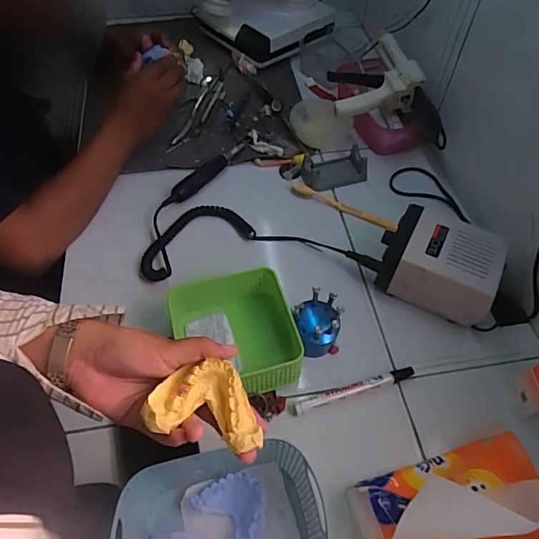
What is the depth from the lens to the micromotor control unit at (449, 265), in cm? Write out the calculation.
Edges: (381, 240), (499, 286)
True span across the view: about 16.1 cm
Apparent span = sqrt((499 - 381)^2 + (286 - 240)^2) = 127 px
Focal length: about 450 px
Depth = focal length * true span / apparent span = 450 * 16.1 / 127 = 57.0 cm
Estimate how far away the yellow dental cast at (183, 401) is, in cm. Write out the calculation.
Edges: (140, 414), (255, 415)
True span across the view: about 8.3 cm
Apparent span = sqrt((255 - 140)^2 + (415 - 414)^2) = 115 px
Depth = focal length * true span / apparent span = 450 * 8.3 / 115 = 32.5 cm
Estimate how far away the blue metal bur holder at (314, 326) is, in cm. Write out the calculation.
Edges: (316, 287), (316, 358)
True span across the view: about 8.5 cm
Apparent span = 358 - 287 = 71 px
Depth = focal length * true span / apparent span = 450 * 8.5 / 71 = 53.9 cm
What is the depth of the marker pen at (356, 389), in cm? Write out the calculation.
Edges: (288, 410), (413, 368)
True span across the view: about 15.1 cm
Apparent span = sqrt((413 - 288)^2 + (410 - 368)^2) = 132 px
Depth = focal length * true span / apparent span = 450 * 15.1 / 132 = 51.5 cm
